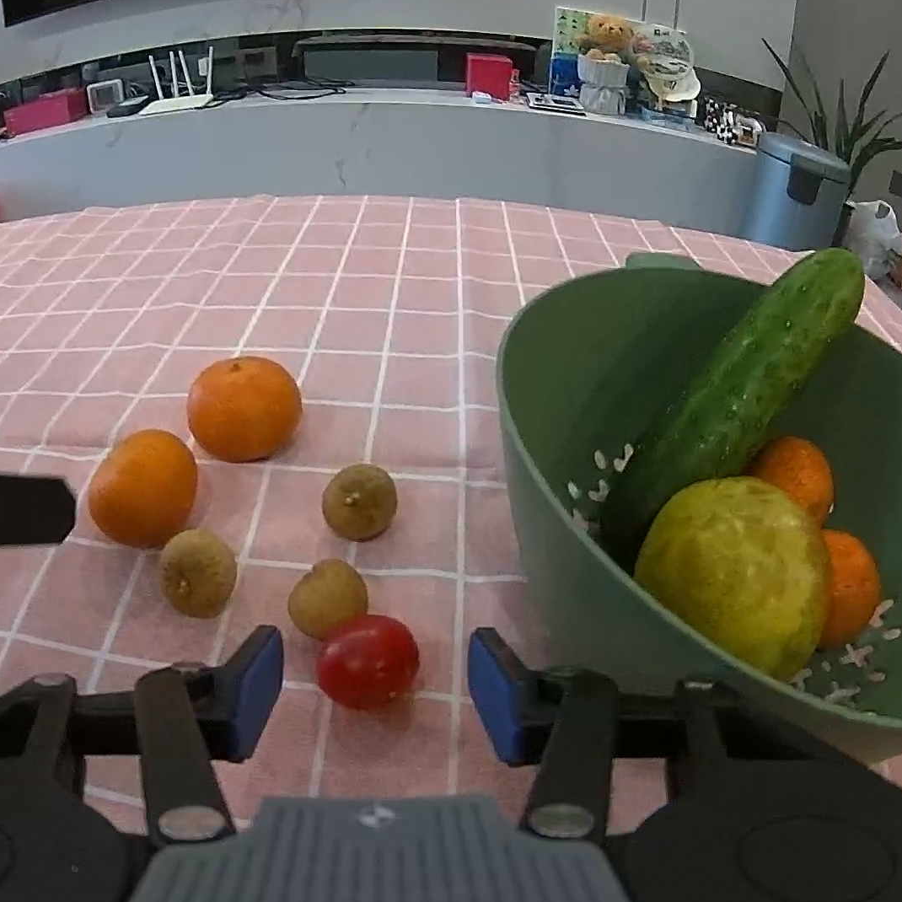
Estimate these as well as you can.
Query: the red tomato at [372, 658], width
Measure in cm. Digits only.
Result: 3.0
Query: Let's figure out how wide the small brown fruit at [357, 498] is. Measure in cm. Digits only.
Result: 2.6
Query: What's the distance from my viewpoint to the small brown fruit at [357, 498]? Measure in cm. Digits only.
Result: 21.4
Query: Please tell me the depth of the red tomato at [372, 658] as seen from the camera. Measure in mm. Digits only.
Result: 170
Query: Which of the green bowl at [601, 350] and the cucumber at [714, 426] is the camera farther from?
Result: green bowl
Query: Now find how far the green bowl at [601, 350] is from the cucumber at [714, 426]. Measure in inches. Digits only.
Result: 2.1
